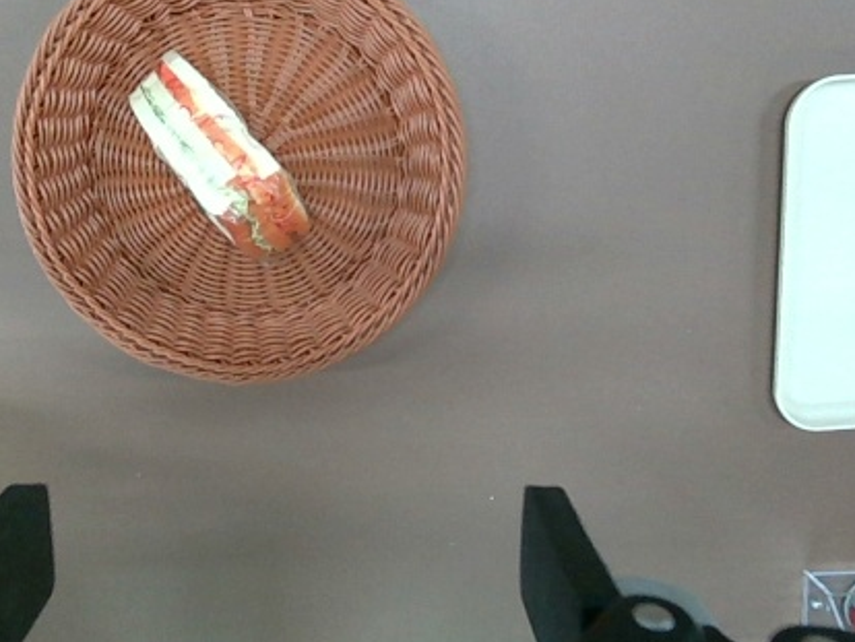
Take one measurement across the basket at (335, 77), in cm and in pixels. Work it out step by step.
Actual span ≈ 28.8 cm
Edge pixels: (15, 157), (463, 157)
Span in the image = 463 − 15 = 448 px
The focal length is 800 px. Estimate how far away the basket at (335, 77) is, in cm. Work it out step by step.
Depth = focal length × actual span / span in the image = 800 × 28.8 / 448 = 51.4 cm
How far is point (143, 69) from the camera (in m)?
0.549
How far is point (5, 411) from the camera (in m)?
0.610
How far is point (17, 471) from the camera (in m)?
0.619
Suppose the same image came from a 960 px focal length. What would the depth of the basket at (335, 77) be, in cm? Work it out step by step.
Depth = focal length × actual span / span in the image = 960 × 28.8 / 448 = 61.7 cm
